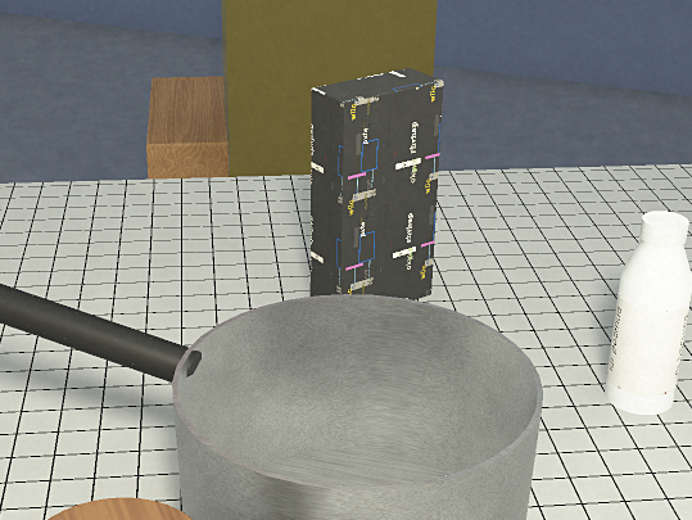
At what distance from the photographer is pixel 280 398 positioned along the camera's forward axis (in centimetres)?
75.6

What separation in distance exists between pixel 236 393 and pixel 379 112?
262 millimetres

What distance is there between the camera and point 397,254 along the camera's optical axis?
0.953 meters

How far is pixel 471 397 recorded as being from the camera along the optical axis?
28.85 inches

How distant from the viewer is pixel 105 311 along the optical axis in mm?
959

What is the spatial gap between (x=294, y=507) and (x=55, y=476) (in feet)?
0.803

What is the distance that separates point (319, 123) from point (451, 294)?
19.5 cm

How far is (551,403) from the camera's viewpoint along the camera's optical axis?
84.8 cm

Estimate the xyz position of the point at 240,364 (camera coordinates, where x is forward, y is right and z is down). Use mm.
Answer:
(726, -64, 63)

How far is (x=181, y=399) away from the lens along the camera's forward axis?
660 mm

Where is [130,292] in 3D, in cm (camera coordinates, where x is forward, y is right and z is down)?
(98.9, -17.7, 2.6)

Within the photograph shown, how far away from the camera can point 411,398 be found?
76.2cm

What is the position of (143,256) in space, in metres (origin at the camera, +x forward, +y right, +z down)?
(1.051, -0.177, -0.003)

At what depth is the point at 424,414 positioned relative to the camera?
2.500 feet

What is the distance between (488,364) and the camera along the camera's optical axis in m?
0.714

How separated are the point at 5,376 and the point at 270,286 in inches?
9.29
